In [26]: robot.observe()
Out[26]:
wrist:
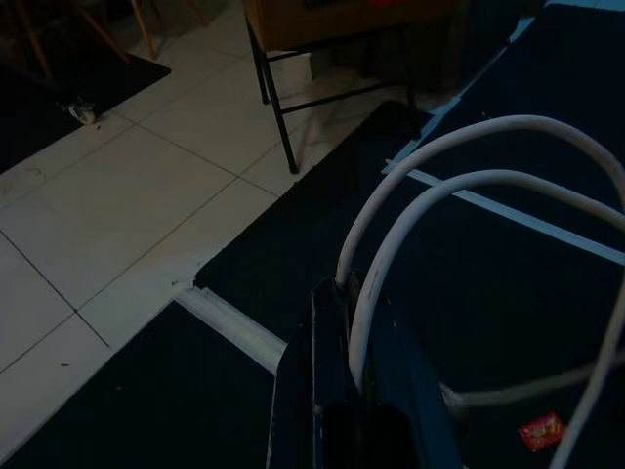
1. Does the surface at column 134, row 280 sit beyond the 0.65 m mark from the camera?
Yes.
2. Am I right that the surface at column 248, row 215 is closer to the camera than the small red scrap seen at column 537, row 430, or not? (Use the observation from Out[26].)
No.
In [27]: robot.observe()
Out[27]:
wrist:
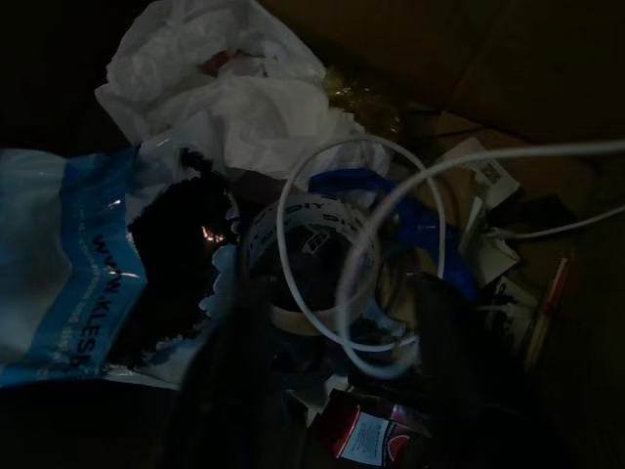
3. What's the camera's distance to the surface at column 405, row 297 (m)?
0.213 m.
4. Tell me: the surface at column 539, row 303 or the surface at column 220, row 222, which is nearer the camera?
The surface at column 220, row 222 is closer.
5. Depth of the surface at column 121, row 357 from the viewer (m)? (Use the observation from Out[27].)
Roughly 0.200 m.
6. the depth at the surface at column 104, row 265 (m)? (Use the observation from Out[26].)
1.046 m, roughly.
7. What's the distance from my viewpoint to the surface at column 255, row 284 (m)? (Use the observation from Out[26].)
Estimated at 0.932 m.
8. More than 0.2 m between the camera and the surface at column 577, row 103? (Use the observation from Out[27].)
Yes.
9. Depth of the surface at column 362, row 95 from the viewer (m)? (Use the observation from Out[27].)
The camera is 0.238 m from the surface at column 362, row 95.
